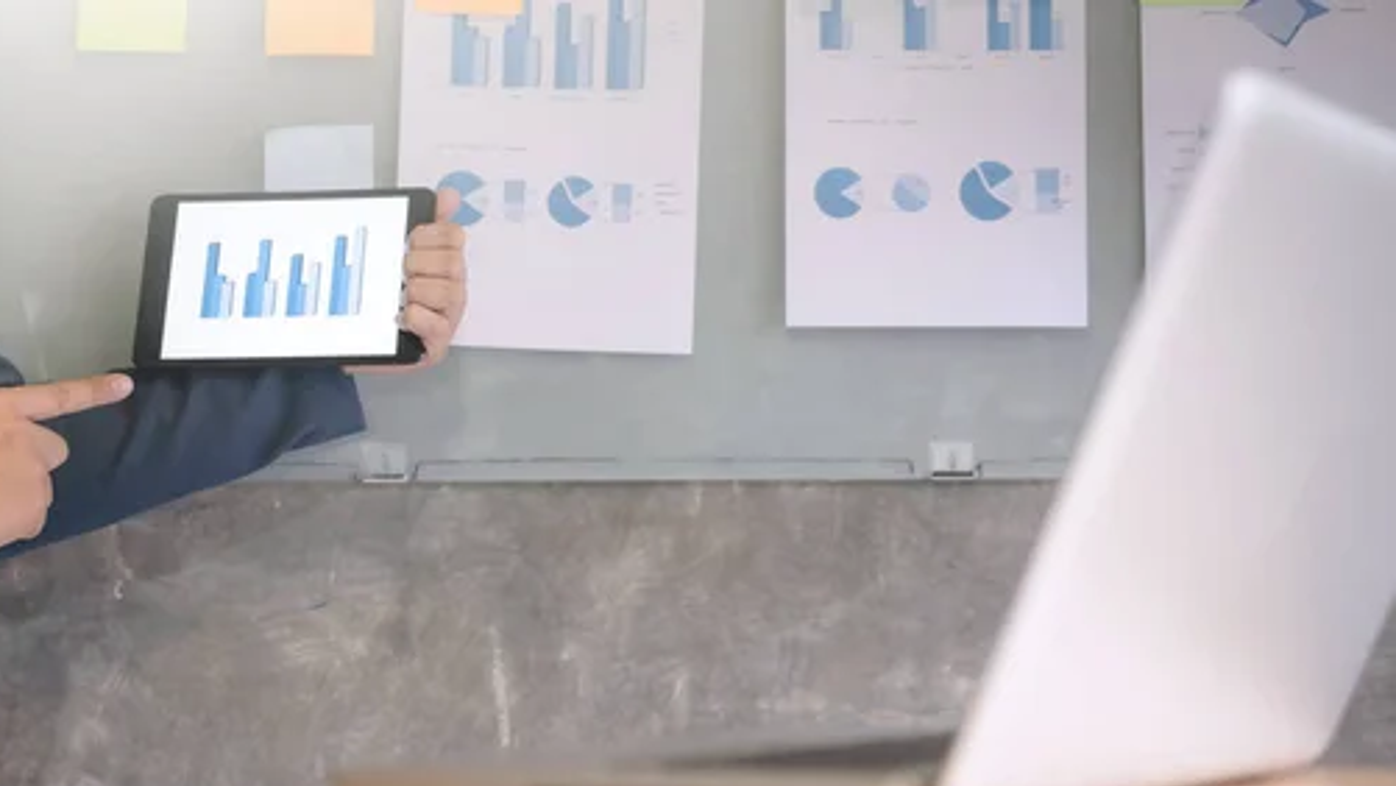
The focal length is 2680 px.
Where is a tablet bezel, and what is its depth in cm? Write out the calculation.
Position in the image: (163, 282)
Endpoints: (143, 291), (405, 274)
Apparent size = √((405 − 143)² + (291 − 274)²) = 263 px
Actual size ≈ 19.1 cm
Distance from the camera = focal length × actual size ÷ apparent size = 2680 × 19.1 ÷ 263 = 194.6 cm
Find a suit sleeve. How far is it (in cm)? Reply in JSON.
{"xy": [151, 422], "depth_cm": 193.8}
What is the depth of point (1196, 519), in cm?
115.7
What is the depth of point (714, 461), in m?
2.02
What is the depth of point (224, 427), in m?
1.94
